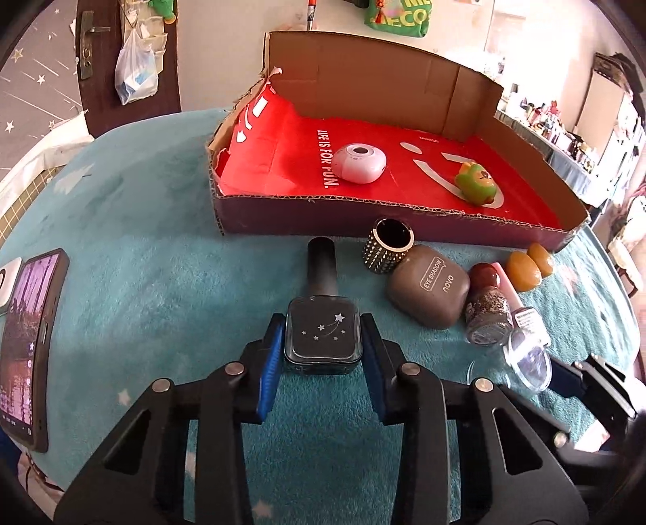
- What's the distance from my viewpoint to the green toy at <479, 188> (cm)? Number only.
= 20.6
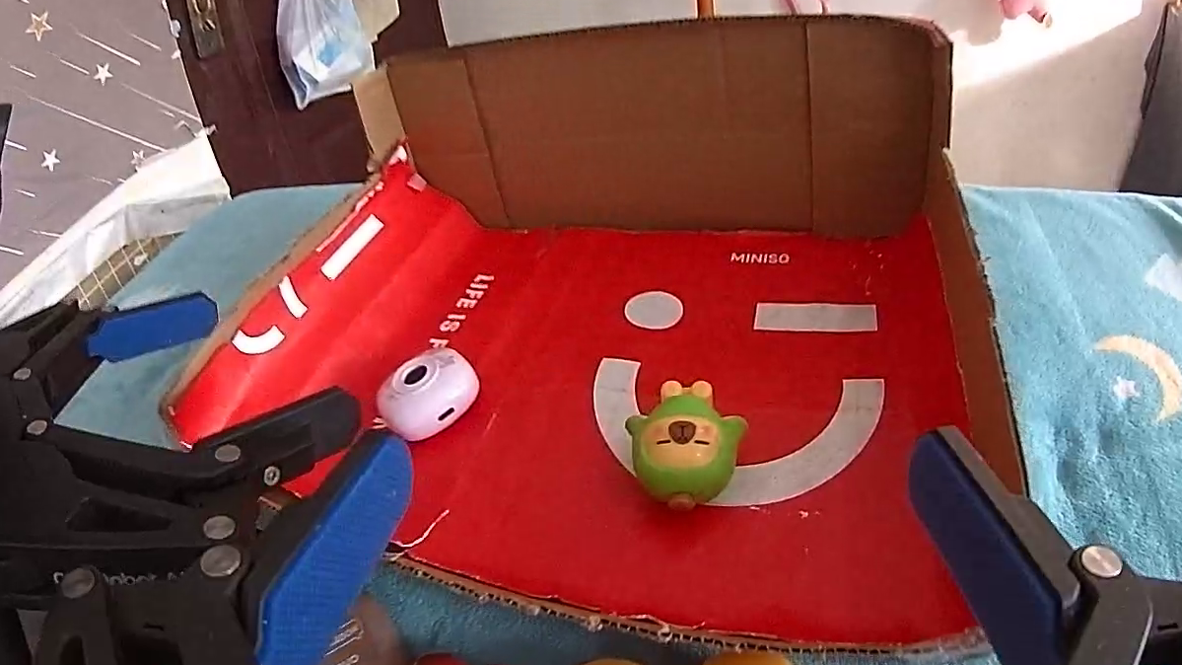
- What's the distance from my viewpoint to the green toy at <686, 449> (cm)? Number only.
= 21.6
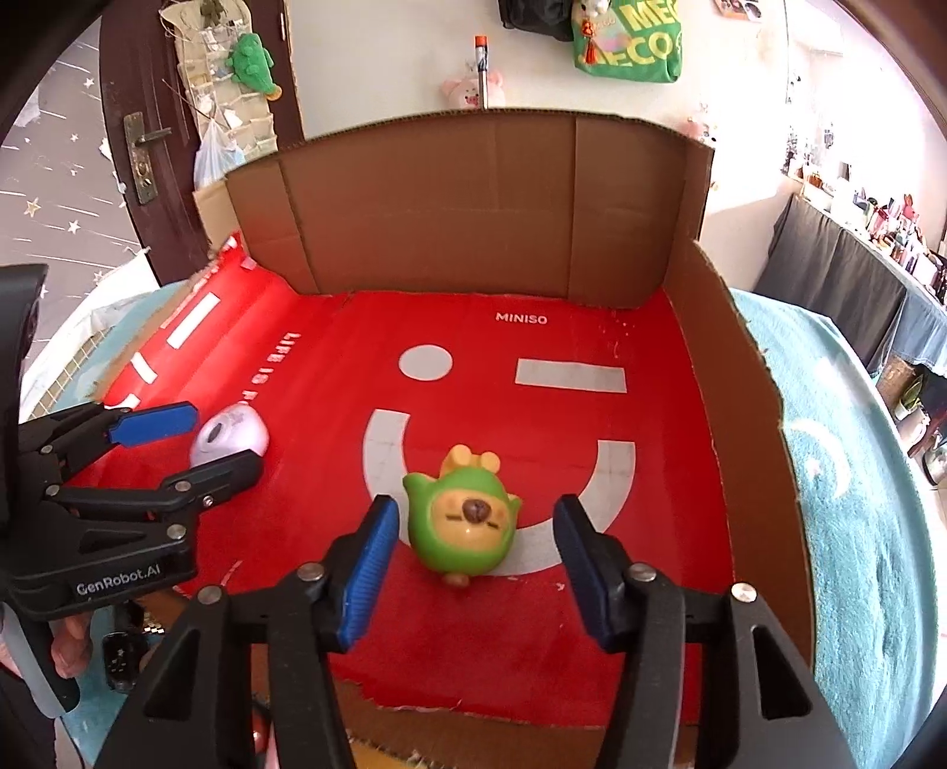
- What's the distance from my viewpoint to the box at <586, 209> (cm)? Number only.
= 19.6
